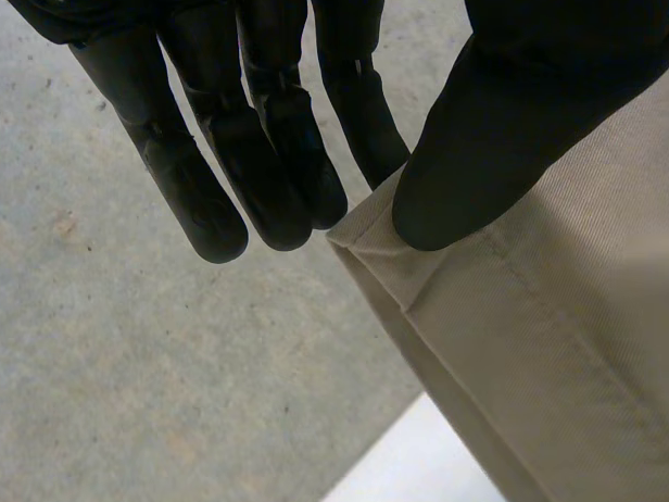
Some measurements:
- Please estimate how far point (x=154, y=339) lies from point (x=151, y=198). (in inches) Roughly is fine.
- Estimated: 6 inches.
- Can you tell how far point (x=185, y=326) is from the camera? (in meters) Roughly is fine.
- Point (x=185, y=326) sits about 0.46 meters away.
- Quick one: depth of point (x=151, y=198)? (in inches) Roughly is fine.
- Somewhere near 18 inches.
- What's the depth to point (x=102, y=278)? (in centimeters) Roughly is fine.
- Maybe 45 centimeters.
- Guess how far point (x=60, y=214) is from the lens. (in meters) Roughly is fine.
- 0.45 meters, roughly.
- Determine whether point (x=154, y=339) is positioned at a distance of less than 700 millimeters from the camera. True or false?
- True.
